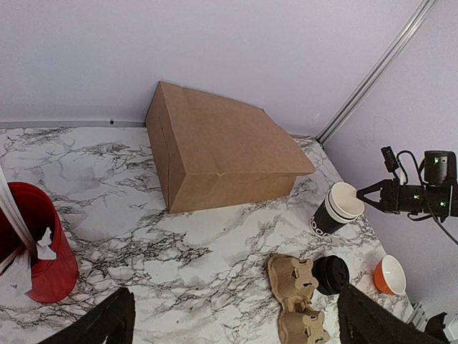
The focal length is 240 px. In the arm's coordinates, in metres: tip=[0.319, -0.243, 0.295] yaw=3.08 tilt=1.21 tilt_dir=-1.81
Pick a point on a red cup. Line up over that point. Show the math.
Red cup: at (54, 277)
Going straight down, the gripper lands at: (151, 335)
Gap right in the picture ≈ -0.133 m
Gap up in the picture ≈ 0.031 m
Picture right, in the arm's axes = (cos(yaw), sin(yaw)) = (cos(3.08), sin(3.08)) = (-0.998, 0.062)
Picture up, in the arm's axes = (-sin(yaw), cos(yaw)) = (-0.062, -0.998)
Move = gap right · picture right + gap up · picture up = -0.133 · (-0.998, 0.062) + 0.031 · (-0.062, -0.998) = (0.131, -0.039) m
Goal = tip + move = (0.319, -0.243) + (0.131, -0.039) = (0.450, -0.282) m
Length of the move = √(0.131² + (-0.039)²) = 0.137 m
Already lined up (within 0.02 m)? 0.137 ≥ 0.02, so no
